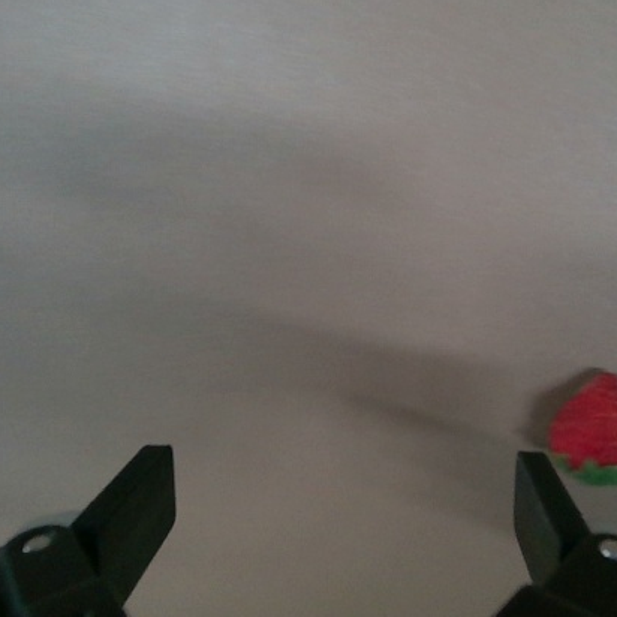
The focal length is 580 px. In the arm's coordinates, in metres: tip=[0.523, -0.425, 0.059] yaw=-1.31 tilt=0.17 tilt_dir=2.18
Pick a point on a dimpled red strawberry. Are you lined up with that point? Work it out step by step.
Dimpled red strawberry: at (595, 430)
Spot straight below the gripper: (378, 407)
Offset right in the picture ≈ 0.077 m
Offset up in the picture ≈ 0.000 m
Picture right, in the arm's axes = (cos(yaw), sin(yaw)) = (cos(-1.31), sin(-1.31)) = (0.258, -0.966)
Picture up, in the arm's axes = (-sin(yaw), cos(yaw)) = (0.966, 0.258)
Move = offset right × picture right + offset up × picture up = 0.077 × (0.258, -0.966) + 0.000 × (0.966, 0.258) = (0.020, -0.074) m
New position = tip + move = (0.523, -0.425) + (0.020, -0.074) = (0.543, -0.499) m
Length of the move = √(0.020² + (-0.074)²) = 0.077 m
Lined up (within 0.02 m)? 0.077 ≥ 0.02, so no
